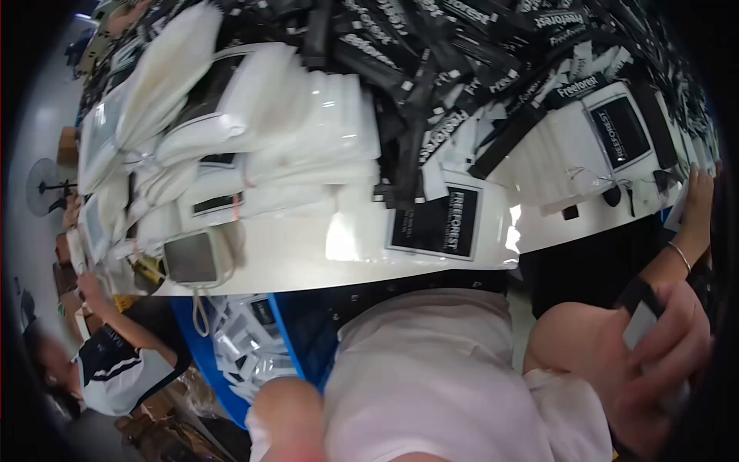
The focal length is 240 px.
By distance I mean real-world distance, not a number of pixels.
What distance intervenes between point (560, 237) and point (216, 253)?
0.48 m

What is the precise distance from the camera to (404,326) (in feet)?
1.04

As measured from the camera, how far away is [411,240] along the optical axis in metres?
0.27

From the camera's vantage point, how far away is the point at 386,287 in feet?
1.35

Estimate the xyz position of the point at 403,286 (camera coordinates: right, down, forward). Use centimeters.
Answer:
(6.0, 9.6, 40.3)

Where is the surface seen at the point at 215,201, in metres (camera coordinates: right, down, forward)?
(-0.201, -0.039, 0.262)

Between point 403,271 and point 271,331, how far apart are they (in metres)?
0.46

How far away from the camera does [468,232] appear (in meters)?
0.26

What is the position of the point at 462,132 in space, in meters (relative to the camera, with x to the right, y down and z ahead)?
(0.104, -0.110, 0.233)

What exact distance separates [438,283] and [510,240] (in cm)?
16.7

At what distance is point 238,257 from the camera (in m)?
0.31

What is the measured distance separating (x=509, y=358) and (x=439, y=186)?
295 mm

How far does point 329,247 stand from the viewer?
29.6cm

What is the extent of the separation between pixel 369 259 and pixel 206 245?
21.9 cm

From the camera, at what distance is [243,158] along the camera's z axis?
8.08 inches

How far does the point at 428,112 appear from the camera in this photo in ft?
0.69

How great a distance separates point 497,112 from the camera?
223 millimetres
